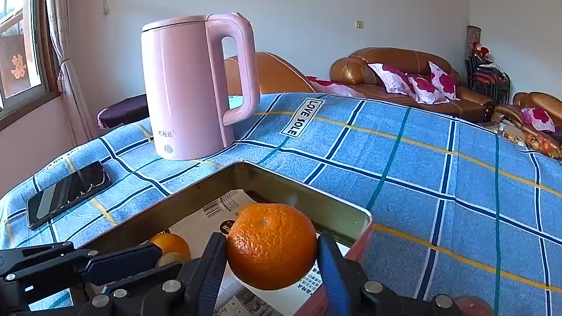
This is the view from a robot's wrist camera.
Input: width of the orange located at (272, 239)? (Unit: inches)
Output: 1.7 inches.
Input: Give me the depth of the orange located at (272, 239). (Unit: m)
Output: 0.108 metres.
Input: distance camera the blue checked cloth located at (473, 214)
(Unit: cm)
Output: 19.8 centimetres.
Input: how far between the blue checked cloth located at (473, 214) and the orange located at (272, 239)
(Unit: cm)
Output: 23.7 centimetres.
